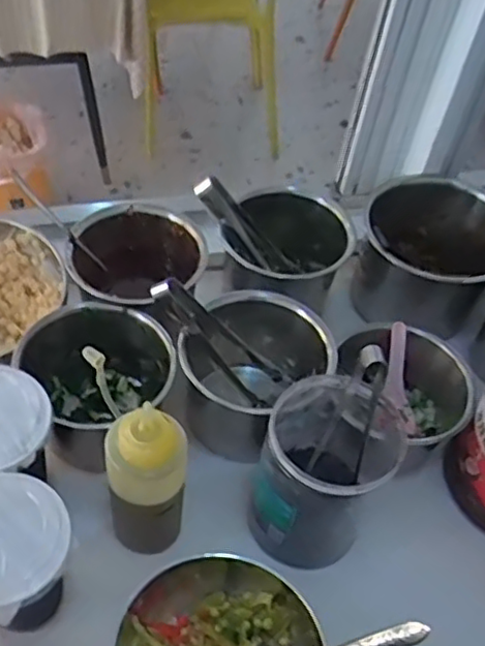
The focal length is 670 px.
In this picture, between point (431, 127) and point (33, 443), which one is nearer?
point (33, 443)

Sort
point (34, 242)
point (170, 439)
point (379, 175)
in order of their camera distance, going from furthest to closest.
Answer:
point (379, 175)
point (34, 242)
point (170, 439)

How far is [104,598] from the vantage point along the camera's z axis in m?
0.518

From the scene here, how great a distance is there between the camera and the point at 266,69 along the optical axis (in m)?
2.103

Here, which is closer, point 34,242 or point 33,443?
point 33,443

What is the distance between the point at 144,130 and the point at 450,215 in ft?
4.692

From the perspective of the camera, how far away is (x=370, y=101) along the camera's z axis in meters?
0.745

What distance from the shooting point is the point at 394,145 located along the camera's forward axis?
752 millimetres

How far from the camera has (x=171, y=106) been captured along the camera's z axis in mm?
2189

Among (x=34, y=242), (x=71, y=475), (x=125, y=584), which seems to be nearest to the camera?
(x=125, y=584)

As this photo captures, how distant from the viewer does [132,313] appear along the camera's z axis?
0.609 m

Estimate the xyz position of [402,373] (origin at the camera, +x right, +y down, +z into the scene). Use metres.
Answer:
(0.149, 0.051, 0.649)

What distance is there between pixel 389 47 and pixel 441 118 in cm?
8.2

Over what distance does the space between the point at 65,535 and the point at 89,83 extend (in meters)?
1.649

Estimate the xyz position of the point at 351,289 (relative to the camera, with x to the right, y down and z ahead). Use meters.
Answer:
(0.114, -0.031, 0.744)

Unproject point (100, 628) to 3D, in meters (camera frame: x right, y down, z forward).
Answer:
(-0.113, 0.244, 0.500)

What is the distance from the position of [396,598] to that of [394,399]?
0.621 feet

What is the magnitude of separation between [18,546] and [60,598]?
115mm

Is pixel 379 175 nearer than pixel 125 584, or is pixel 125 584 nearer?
pixel 125 584

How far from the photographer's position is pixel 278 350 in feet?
2.176

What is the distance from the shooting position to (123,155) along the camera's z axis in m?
2.091

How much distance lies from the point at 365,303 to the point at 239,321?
16.0 cm

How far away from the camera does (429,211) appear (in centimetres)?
78.5
